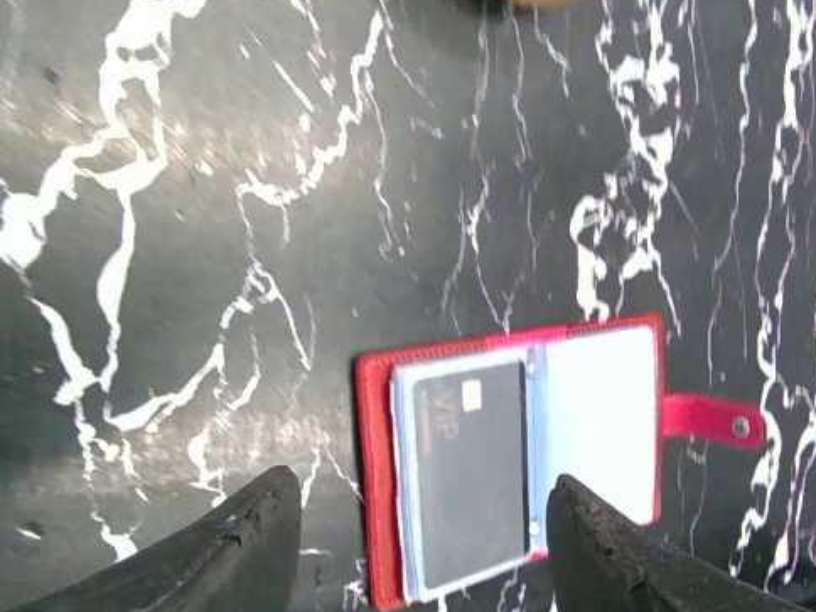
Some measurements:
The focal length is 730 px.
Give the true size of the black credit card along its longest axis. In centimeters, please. 8.6 cm.
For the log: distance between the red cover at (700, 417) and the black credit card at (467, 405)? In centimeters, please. 13.5 cm.
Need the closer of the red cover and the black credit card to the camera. The black credit card.
